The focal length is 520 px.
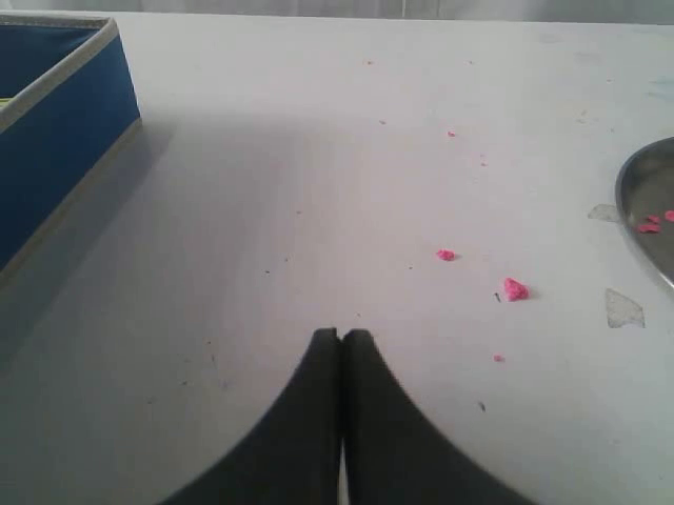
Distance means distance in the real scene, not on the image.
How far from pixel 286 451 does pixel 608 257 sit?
0.331 metres

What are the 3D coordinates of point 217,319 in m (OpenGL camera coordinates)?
(-0.068, -0.052, -0.298)

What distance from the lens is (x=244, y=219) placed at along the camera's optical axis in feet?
1.195

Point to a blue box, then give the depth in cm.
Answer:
(53,138), 34.5 cm

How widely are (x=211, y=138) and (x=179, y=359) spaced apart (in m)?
0.223

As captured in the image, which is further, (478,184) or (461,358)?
(478,184)

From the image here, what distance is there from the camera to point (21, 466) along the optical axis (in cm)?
23.7

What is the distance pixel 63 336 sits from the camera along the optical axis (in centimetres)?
28.9

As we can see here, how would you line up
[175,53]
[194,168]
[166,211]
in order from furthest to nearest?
[175,53]
[194,168]
[166,211]

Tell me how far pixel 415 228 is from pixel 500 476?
0.552 ft

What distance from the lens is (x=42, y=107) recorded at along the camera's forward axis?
330 mm

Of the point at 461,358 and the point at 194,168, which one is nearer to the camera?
the point at 461,358

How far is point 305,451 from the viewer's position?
70 mm

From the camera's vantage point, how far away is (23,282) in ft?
1.041

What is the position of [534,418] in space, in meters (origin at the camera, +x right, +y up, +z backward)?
(0.098, -0.093, -0.257)

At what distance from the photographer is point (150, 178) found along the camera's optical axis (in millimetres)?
399

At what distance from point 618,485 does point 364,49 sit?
1.611ft

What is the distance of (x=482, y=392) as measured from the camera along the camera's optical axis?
0.267 m
